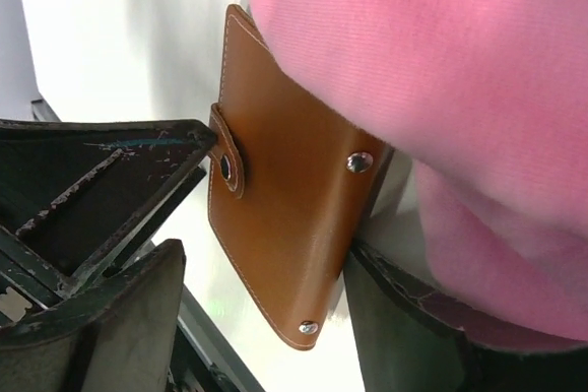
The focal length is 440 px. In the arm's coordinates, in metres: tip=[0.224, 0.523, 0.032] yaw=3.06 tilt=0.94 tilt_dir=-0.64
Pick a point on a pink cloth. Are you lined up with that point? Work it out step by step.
Pink cloth: pixel (507, 58)
Going straight down, the gripper lands at: (275, 240)
Gap right in the image ~ 0.073 m
Gap up in the image ~ 0.070 m
Image right, in the arm's axes = (cos(yaw), sin(yaw)) = (cos(3.06), sin(3.06)) = (-0.997, 0.082)
Image up, in the arm's axes = (-sin(yaw), cos(yaw)) = (-0.082, -0.997)
Move = gap right * image right + gap up * image up = 0.073 * (-0.997, 0.082) + 0.070 * (-0.082, -0.997) = (-0.079, -0.064) m
New position = tip + move = (0.224, 0.523) + (-0.079, -0.064) = (0.145, 0.459) m
Distance to move = sqrt((-0.079)**2 + (-0.064)**2) = 0.102 m
Lined up (within 0.02 m)? 0.102 >= 0.02, so no
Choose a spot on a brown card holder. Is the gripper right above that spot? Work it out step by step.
Brown card holder: pixel (295, 158)
Going straight down, the gripper lands at: (275, 240)
Gap right in the image ~ 0.009 m
Gap up in the image ~ 0.033 m
Image right, in the arm's axes = (cos(yaw), sin(yaw)) = (cos(3.06), sin(3.06)) = (-0.997, 0.082)
Image up, in the arm's axes = (-sin(yaw), cos(yaw)) = (-0.082, -0.997)
Move = gap right * image right + gap up * image up = 0.009 * (-0.997, 0.082) + 0.033 * (-0.082, -0.997) = (-0.012, -0.032) m
New position = tip + move = (0.224, 0.523) + (-0.012, -0.032) = (0.212, 0.491) m
Distance to move = sqrt((-0.012)**2 + (-0.032)**2) = 0.034 m
Lined up (within 0.02 m)? 0.034 >= 0.02, so no
